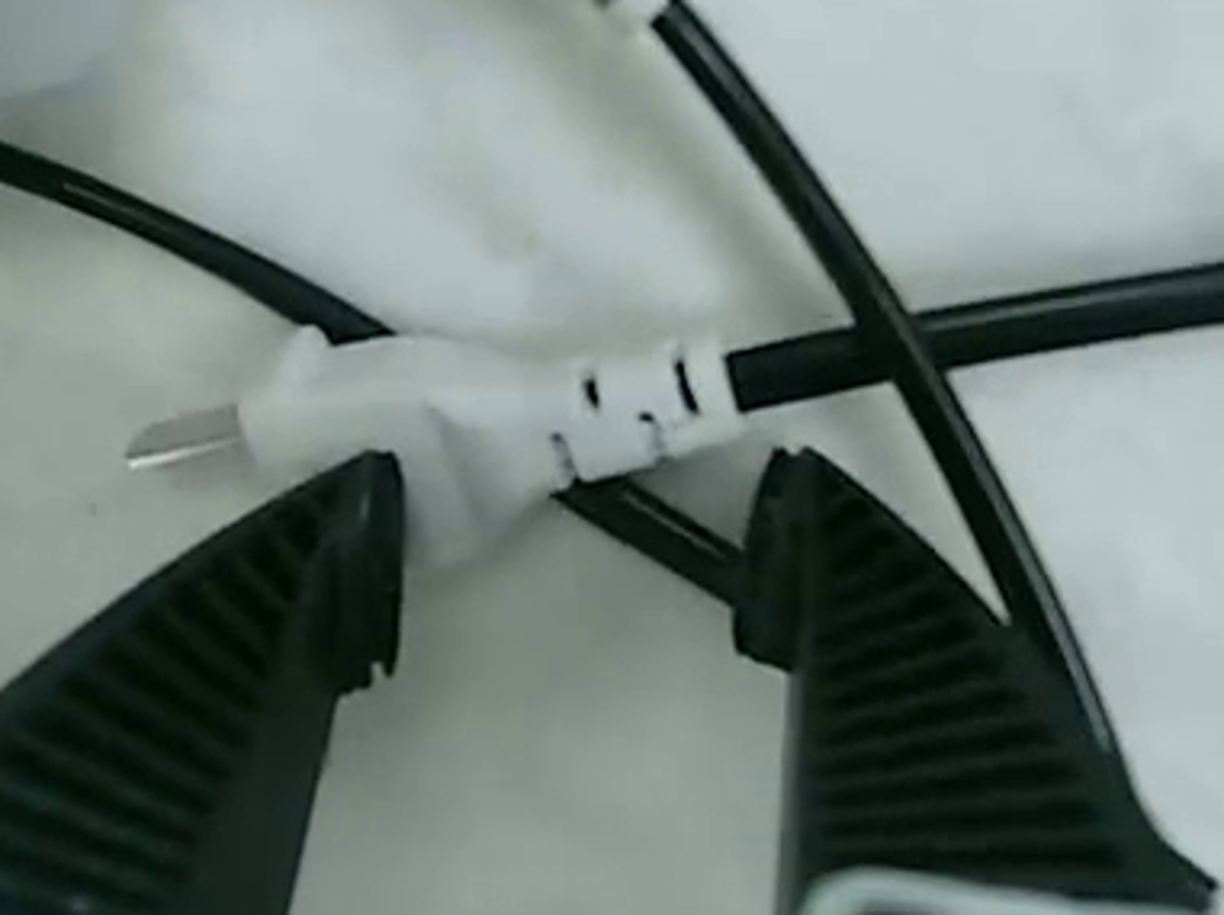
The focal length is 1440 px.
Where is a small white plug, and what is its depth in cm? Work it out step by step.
Location: (489, 431)
Edges: (136, 442), (695, 455)
Span in pixels = √((695 − 136)² + (455 − 442)²) = 559 px
Actual span ≈ 5.5 cm
Depth = focal length × actual span ÷ span in pixels = 1440 × 5.5 ÷ 559 = 14.2 cm
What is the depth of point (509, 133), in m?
0.126
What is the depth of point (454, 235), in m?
0.130
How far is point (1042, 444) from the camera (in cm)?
12.5
